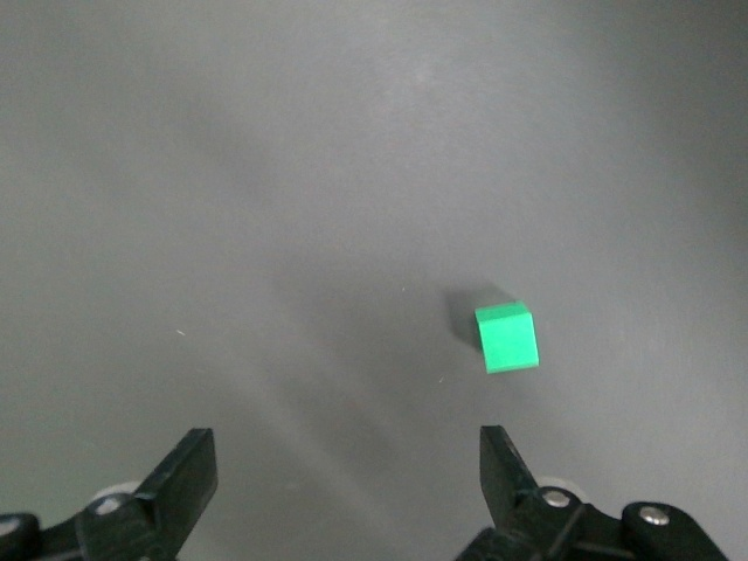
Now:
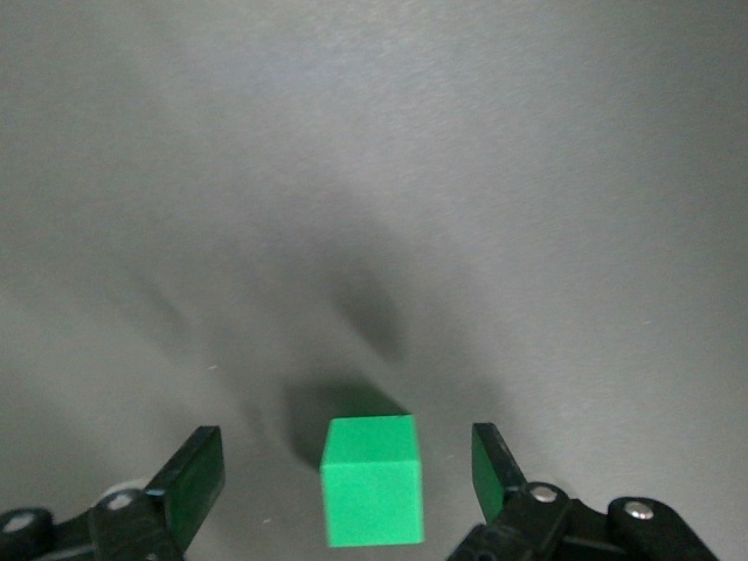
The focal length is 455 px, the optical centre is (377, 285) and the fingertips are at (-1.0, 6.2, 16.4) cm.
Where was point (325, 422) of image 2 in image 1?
[471, 311]
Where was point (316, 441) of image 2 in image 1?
[470, 326]
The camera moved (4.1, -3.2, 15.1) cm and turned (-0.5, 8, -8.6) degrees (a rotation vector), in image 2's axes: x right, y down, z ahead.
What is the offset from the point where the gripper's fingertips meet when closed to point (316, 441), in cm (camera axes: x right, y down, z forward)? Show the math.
Match in image 1: (470, 326)
Lens distortion: small
Corrected for the turn = (470, 326) rotated by (0.5, -8, 8.6) degrees = (399, 330)
Shift in y = 330 - 441 = -111 px
Pixels from centre = 330 - 285 = 45 px
Depth = (focal length * move down - pixels from centre * move ahead) / shift = (455 * (-3.2) - 45 * 15.1) / (-111) = (-1456 - 679.5) / (-111) = -2135.5 / (-111) = 19.2 cm
Right of the camera = (x - centre x) * depth / focal length = (316 - 377) * 19.2 / 455 = -2.6 cm
Down from the camera = (y - centre y) * depth / focal length = (441 - 285) * 19.2 / 455 = 6.6 cm
Offset = (right, down, depth) - fingertips = (-2.6, 6.6, 19.2) - (-1.0, 6.2, 16.4) = (-1.6, 0.4, 2.8) cm
Between the fingers? no
